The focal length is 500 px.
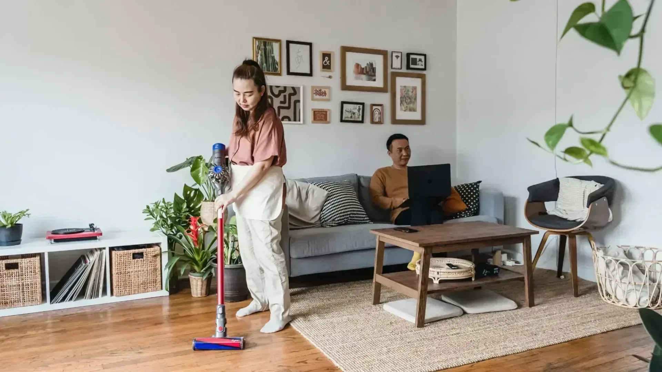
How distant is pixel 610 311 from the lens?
9.26 ft

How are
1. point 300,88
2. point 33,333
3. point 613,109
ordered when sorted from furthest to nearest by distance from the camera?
point 300,88 → point 613,109 → point 33,333

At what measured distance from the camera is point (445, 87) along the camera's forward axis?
187 inches

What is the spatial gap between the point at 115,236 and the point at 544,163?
3.18 m

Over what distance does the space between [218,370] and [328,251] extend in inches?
52.0

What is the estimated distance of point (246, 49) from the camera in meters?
3.86

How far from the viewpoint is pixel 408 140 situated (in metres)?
4.52

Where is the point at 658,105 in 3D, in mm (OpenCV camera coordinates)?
(1882, -460, 2863)

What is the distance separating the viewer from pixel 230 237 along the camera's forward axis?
320 cm

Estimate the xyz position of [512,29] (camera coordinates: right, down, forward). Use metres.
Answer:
(1.51, -1.30, 4.14)

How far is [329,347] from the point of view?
233 cm

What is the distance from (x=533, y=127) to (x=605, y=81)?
0.66 m

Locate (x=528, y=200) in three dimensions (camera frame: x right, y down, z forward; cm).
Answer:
(141, 11, 358)

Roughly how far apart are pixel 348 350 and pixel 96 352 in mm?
1165

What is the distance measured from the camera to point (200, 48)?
3723 mm

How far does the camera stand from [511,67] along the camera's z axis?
4176mm

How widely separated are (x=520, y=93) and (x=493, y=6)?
0.83 metres

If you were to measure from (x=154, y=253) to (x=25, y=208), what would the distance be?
3.00 feet

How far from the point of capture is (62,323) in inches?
107

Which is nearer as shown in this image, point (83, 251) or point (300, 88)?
point (83, 251)

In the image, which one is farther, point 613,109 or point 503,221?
point 503,221

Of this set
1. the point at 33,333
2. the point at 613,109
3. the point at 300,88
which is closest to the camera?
the point at 33,333

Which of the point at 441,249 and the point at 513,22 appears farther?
the point at 513,22
